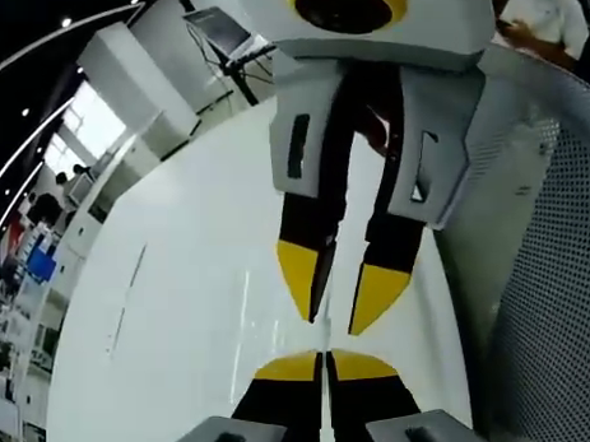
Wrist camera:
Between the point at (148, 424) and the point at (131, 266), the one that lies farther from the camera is the point at (131, 266).
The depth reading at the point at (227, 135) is 72.5 centimetres.
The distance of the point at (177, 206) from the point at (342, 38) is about 60.3 centimetres.
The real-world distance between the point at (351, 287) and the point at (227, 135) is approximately 61.4 centimetres.
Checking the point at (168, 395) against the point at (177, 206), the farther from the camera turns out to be the point at (177, 206).
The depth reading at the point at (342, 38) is 7.2 centimetres.
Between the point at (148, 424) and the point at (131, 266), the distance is 39.0 centimetres.
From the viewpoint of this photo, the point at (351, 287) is 25.5 centimetres away.
